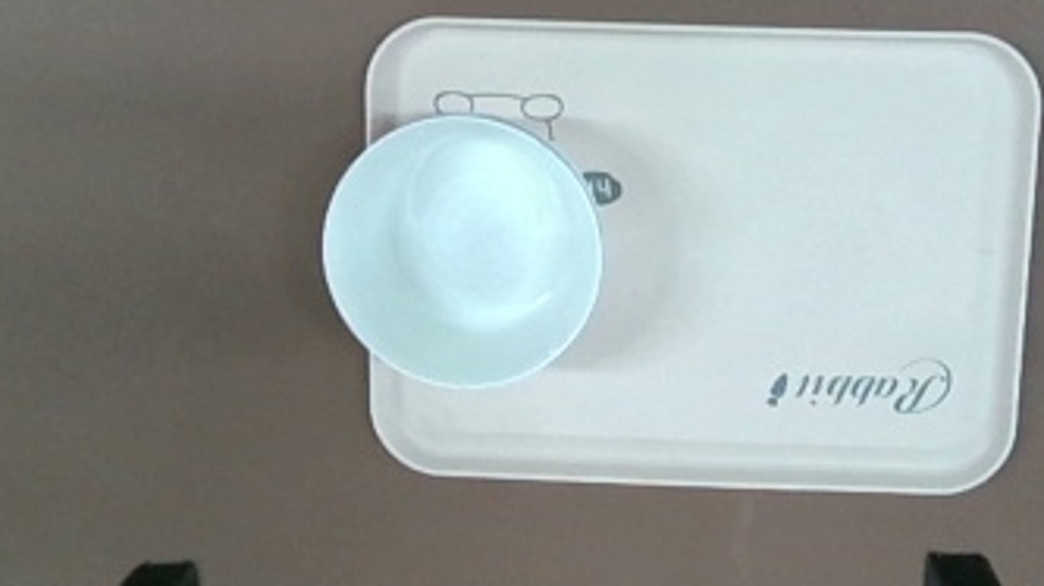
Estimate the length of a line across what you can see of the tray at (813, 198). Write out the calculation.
Real span ≈ 21.9 cm
Opposite edges: (691, 482), (706, 28)
Span in the image = sqrt((706 - 691)^2 + (482 - 28)^2) = 454 px
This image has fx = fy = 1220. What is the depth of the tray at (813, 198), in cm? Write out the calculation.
Distance = focal length * real span / span in the image = 1220 * 21.9 / 454 = 58.9 cm
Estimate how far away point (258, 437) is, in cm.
59.3
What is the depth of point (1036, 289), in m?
0.568
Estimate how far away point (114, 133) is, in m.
0.571
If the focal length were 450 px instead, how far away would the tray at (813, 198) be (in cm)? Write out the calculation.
Distance = focal length * real span / span in the image = 450 * 21.9 / 454 = 21.7 cm
